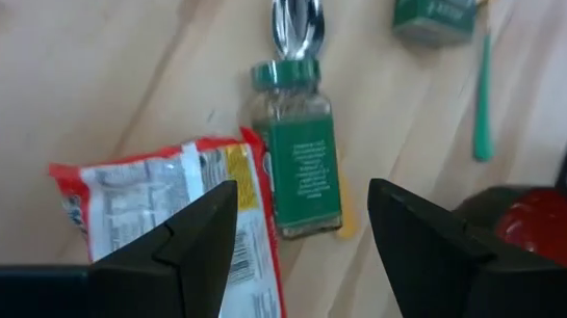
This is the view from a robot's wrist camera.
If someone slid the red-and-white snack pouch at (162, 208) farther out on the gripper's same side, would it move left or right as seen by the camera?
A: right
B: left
B
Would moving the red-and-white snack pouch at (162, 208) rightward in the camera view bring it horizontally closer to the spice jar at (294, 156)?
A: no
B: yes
B
